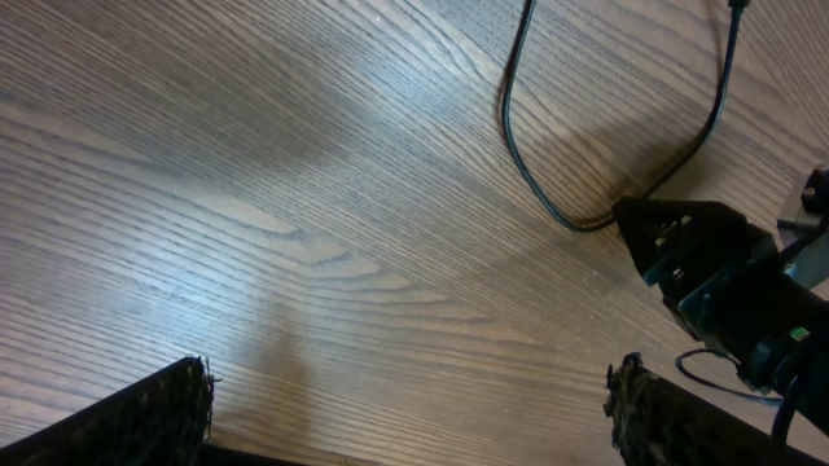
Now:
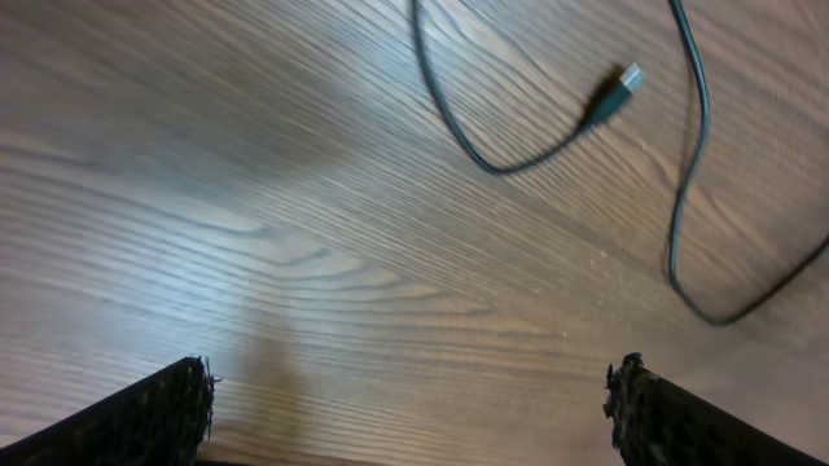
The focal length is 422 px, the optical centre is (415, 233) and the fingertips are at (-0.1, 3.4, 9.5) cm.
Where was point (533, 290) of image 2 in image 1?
[530, 303]
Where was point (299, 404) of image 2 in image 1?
[310, 398]
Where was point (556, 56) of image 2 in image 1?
[556, 94]
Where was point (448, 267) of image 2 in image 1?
[455, 276]
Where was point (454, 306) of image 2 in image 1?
[458, 313]
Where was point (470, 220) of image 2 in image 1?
[477, 235]
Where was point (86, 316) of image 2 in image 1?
[132, 300]
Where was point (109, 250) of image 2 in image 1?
[161, 242]
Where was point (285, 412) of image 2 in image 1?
[297, 405]
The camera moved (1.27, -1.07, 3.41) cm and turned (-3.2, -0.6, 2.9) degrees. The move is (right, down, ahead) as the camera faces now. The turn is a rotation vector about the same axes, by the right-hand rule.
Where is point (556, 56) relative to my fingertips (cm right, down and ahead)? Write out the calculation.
In image 1: (556, 94)
Lens distortion: small
Corrected for the turn = (556, 94) rotated by (3.2, 0.6, -2.9) degrees = (556, 60)
Shift in y = 60 - 56 = 4 px, too small to triangulate
Estimated depth ≈ 25.2 cm
Right of the camera = (x - centre x) · depth / focal length = (556 - 415) · 25.2 / 422 = 8.4 cm
Down from the camera = (y - centre y) · depth / focal length = (56 - 233) · 25.2 / 422 = -10.6 cm
From the fingertips = (right, down, depth) - fingertips = (8.4, -10.6, 25.2) - (-0.1, 3.4, 9.5) = (8.5, -14.0, 15.7) cm
If I closed now, would that point be between the fingertips? no
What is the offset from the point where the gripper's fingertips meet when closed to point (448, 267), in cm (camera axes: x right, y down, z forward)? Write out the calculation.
In image 1: (455, 276)
Lens distortion: small
Corrected for the turn = (455, 276) rotated by (3.2, 0.6, -2.9) degrees = (461, 250)
Shift in y = 250 - 267 = -17 px
Pixels from centre = 250 - 233 = 17 px
Depth = (focal length · move down - pixels from centre · move ahead) / shift = (422 · (-1.07) - 17 · 3.41) / (-17) = (-451.54 - 57.97) / (-17) = -509.51 / (-17) = 30.0 cm
Right of the camera = (x - centre x) · depth / focal length = (448 - 415) · 30.0 / 422 = 2.3 cm
Down from the camera = (y - centre y) · depth / focal length = (267 - 233) · 30.0 / 422 = 2.4 cm
From the fingertips = (right, down, depth) - fingertips = (2.3, 2.4, 30.0) - (-0.1, 3.4, 9.5) = (2.4, -1.0, 20.5) cm
If I closed now, would that point be between the fingertips? no
